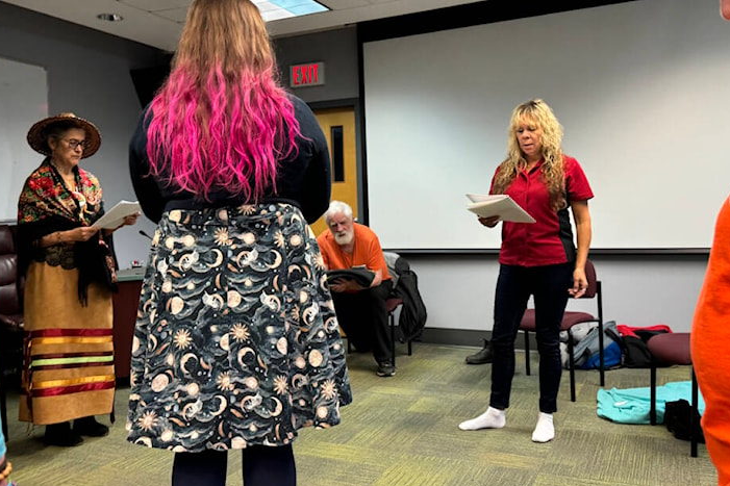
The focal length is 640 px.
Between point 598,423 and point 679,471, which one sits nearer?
point 679,471

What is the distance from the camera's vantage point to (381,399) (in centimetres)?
370

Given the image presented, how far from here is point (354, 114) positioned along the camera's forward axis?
570cm

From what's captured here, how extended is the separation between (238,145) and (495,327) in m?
1.92

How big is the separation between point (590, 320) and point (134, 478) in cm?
267

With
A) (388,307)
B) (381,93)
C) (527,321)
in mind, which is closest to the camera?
(527,321)

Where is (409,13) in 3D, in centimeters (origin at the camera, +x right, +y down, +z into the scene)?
(37, -191, 524)

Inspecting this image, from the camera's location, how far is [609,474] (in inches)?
99.0

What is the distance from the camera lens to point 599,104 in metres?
4.73

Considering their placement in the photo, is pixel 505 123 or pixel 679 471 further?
pixel 505 123

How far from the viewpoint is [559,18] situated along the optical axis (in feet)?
15.7

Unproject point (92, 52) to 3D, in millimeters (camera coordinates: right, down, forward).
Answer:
(-2352, -1645, 5480)

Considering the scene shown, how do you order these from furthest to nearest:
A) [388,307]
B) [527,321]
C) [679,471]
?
[388,307] → [527,321] → [679,471]

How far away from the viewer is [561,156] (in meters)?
2.93

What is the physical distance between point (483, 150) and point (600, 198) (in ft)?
3.21

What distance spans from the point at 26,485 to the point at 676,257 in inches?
165

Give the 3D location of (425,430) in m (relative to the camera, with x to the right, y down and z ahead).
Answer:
(0.29, 0.91, 3.13)

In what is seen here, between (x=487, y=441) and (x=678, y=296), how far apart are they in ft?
7.91

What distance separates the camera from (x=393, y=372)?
426 centimetres

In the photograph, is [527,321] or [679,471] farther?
[527,321]

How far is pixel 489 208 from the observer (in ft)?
8.67

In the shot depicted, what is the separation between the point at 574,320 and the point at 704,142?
1769 mm

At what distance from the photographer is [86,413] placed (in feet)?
9.89
